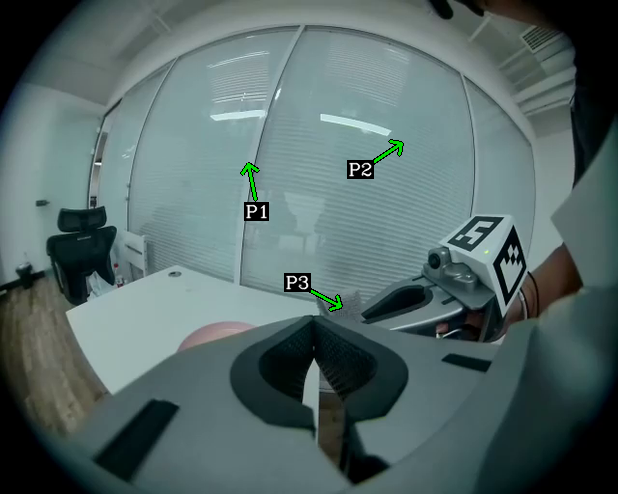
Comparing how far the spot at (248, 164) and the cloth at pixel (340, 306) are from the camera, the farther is the spot at (248, 164).
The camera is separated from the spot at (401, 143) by 0.479 metres.
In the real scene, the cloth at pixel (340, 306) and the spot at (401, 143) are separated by 0.711 metres, point to point.
